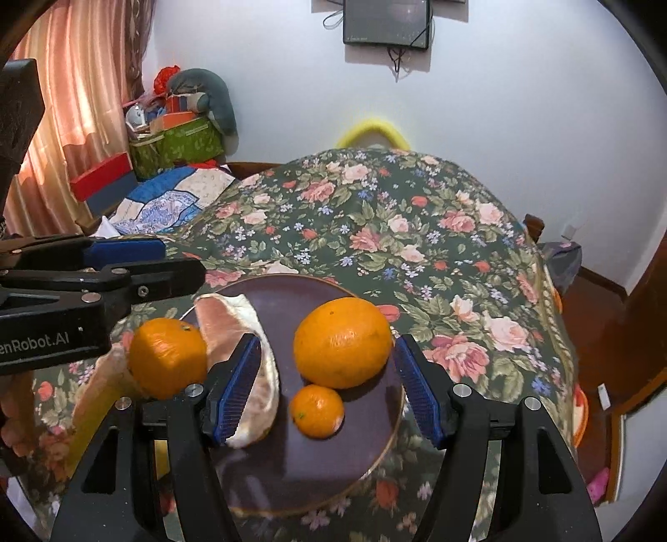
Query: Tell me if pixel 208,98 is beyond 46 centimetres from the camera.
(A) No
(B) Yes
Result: B
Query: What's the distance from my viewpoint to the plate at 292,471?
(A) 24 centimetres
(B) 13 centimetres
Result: B
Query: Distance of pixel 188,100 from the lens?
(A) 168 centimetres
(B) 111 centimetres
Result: B
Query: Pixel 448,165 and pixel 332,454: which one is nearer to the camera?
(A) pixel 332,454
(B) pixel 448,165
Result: A
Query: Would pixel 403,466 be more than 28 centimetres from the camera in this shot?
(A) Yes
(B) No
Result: B
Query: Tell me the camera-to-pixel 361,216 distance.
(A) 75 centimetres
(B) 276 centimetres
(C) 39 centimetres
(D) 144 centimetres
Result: C
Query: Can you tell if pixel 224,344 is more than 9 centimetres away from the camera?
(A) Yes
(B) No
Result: A
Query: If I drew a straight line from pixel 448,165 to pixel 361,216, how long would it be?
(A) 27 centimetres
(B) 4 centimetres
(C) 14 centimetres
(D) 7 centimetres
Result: A
